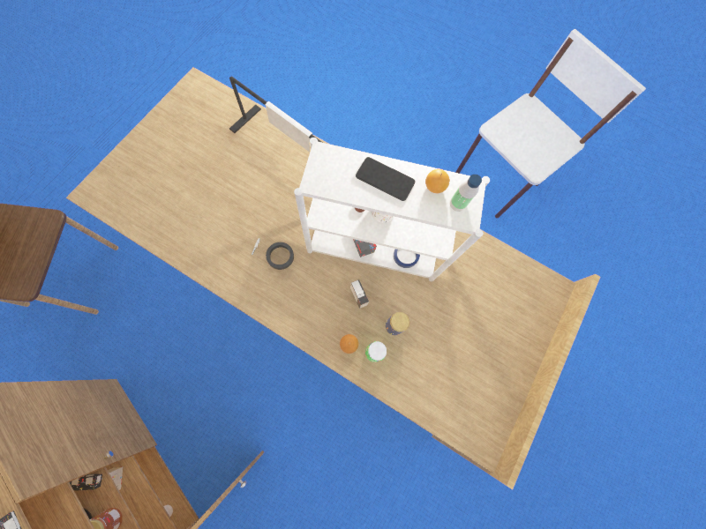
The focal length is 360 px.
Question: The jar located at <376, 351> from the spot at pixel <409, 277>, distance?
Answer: 0.33 meters

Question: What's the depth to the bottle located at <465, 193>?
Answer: 0.85 meters

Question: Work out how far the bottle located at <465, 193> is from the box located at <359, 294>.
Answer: 0.55 meters

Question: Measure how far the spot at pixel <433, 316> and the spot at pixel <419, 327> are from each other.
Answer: 0.07 meters

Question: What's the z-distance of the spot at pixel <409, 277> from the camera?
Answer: 1.36 meters

